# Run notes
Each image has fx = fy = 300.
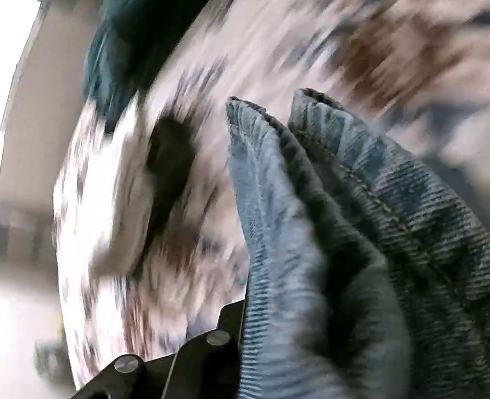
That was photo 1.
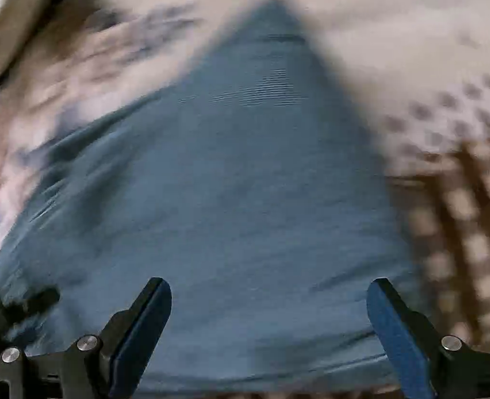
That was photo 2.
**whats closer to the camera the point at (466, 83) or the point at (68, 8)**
the point at (466, 83)

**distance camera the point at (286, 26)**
0.196 meters

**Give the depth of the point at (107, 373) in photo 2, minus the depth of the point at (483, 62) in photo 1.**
-0.103 meters

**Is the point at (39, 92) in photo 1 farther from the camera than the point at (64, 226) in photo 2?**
yes

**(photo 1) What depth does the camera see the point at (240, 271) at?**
0.322 meters

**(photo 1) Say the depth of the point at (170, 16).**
0.650 meters

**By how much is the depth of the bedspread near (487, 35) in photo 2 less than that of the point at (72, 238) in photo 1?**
0.924 meters

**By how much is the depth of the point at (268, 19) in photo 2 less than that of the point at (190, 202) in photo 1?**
0.235 meters

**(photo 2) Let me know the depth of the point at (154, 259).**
0.211 meters

